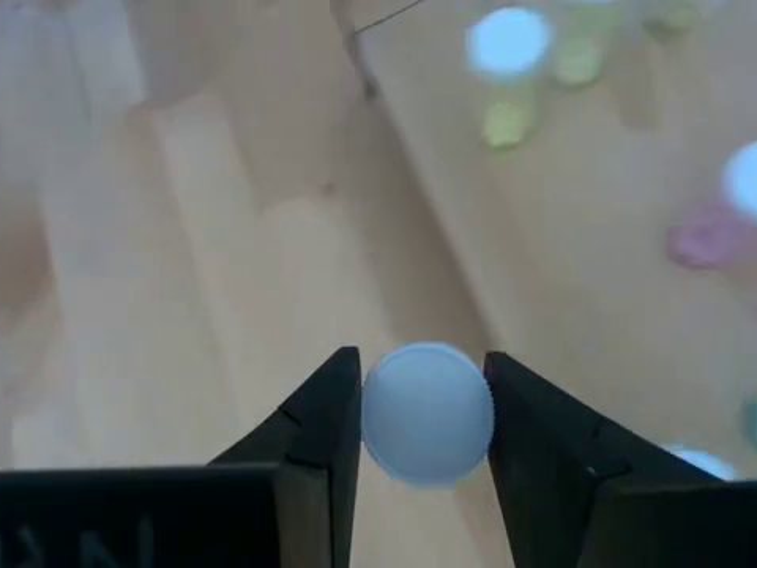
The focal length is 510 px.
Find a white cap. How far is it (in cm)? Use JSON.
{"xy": [428, 396], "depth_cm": 9.8}
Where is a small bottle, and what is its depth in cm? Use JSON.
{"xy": [508, 46], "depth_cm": 18.0}
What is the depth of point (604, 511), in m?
0.06
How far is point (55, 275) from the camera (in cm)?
32.4
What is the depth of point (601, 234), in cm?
22.0
